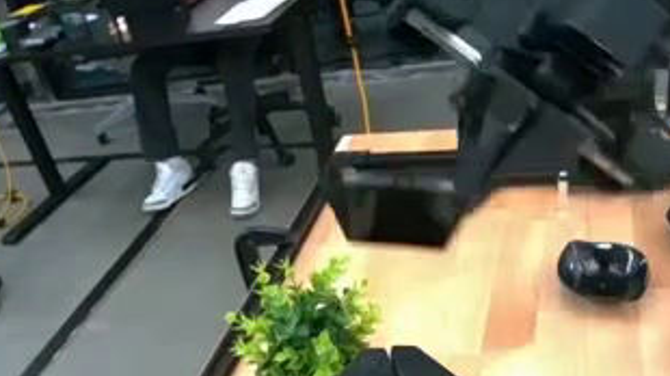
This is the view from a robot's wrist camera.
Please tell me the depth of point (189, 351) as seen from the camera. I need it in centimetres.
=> 189.1
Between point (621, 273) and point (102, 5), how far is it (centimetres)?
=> 209.2
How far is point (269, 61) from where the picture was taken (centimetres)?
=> 304.4
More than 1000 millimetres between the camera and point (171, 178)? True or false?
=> True
